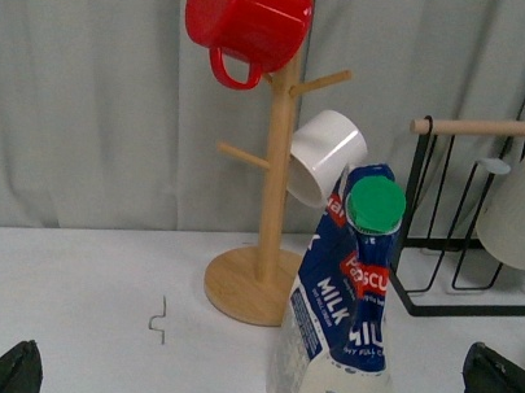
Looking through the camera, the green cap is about 27.7 cm away.
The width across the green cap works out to 3.0 cm.
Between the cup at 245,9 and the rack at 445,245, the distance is 38.7 cm.
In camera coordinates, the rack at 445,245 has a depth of 59.4 cm.
